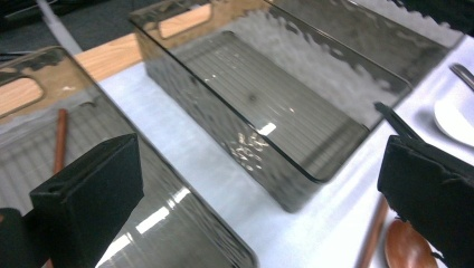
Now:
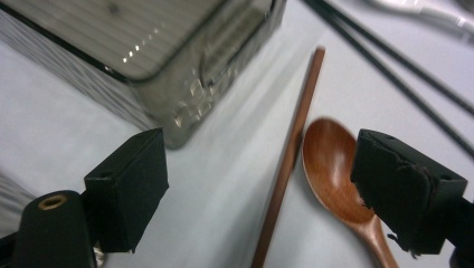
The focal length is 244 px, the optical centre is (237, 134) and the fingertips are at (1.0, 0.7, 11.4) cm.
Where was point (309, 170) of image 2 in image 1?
[389, 254]
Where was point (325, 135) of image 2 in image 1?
[404, 233]
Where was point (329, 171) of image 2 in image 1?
[405, 261]
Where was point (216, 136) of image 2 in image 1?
[319, 209]
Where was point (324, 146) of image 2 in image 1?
[402, 241]
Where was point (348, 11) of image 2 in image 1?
[418, 133]
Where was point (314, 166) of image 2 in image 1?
[394, 253]
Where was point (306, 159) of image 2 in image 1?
[388, 247]
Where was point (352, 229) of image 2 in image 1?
out of view
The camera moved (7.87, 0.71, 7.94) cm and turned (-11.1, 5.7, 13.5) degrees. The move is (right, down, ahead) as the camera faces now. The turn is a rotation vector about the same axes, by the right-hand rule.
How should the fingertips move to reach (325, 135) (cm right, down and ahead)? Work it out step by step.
Match in image 1: (404, 233)
Lens distortion: small
Corrected for the turn = (404, 233) rotated by (11.1, -5.7, -13.5) degrees = (376, 143)
Disparity in x = 376 - 325 = 51 px
Pixels from centre = 376 - 237 = 139 px
Depth = (focal length * move right - pixels from centre * move ahead) / disparity = (244 * 7.87 - 139 * 7.94) / 51 = (1920.28 - 1103.66) / 51 = 816.62 / 51 = 16.0 cm
Right of the camera = (x - centre x) * depth / focal length = (325 - 237) * 16.0 / 244 = 5.8 cm
Down from the camera = (y - centre y) * depth / focal length = (135 - 134) * 16.0 / 244 = 0.1 cm
From the fingertips = (right, down, depth) - fingertips = (5.8, 0.1, 16.0) - (1.0, 0.7, 11.4) = (4.8, -0.6, 4.6) cm
Would the fingertips close on that exact spot? no
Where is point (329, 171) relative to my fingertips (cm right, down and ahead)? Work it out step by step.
Match in image 1: (405, 261)
Lens distortion: small
Corrected for the turn = (405, 261) rotated by (11.1, -5.7, -13.5) degrees = (379, 167)
Disparity in x = 379 - 329 = 50 px
Pixels from centre = 379 - 237 = 142 px
Depth = (focal length * move right - pixels from centre * move ahead) / disparity = (244 * 7.87 - 142 * 7.94) / 50 = (1920.28 - 1127.48) / 50 = 792.8 / 50 = 15.9 cm
Right of the camera = (x - centre x) * depth / focal length = (329 - 237) * 15.9 / 244 = 6.0 cm
Down from the camera = (y - centre y) * depth / focal length = (171 - 134) * 15.9 / 244 = 2.4 cm
From the fingertips = (right, down, depth) - fingertips = (6.0, 2.4, 15.9) - (1.0, 0.7, 11.4) = (5.0, 1.7, 4.5) cm
Would the fingertips close on that exact spot? no
